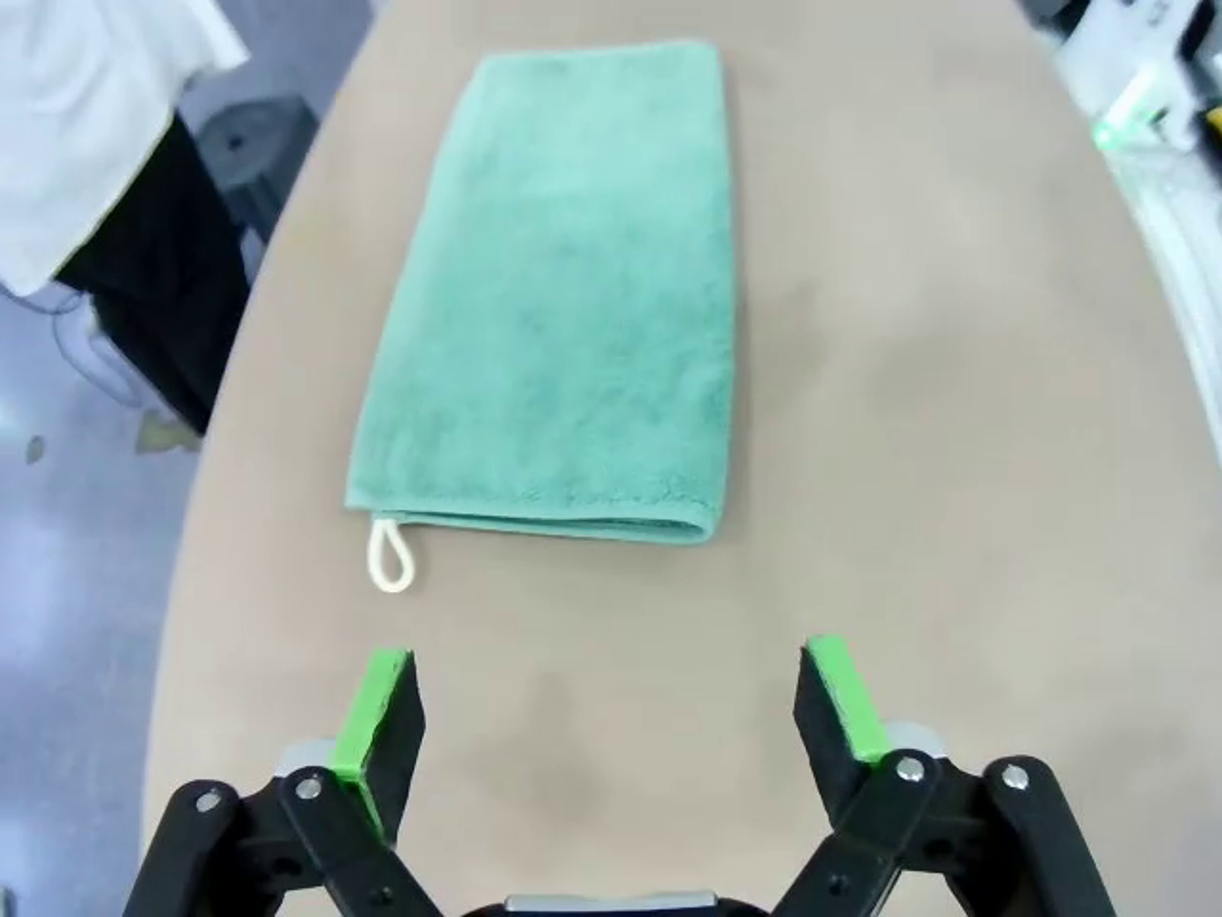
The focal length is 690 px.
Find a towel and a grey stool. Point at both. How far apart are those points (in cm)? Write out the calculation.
Towel: pixel (548, 396), depth ≈ 33.0 cm
Grey stool: pixel (252, 144), depth ≈ 108.4 cm
Difference in the image plane ≈ 86.5 cm
Depth difference = 108.4 - 33.0 = 75.4 cm
Distance = √(difference in the image plane² + depth difference²) = √(86.5² + 75.4²) = 114.7 cm
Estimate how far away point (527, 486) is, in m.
0.307
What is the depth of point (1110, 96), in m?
0.560
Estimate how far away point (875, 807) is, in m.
0.084
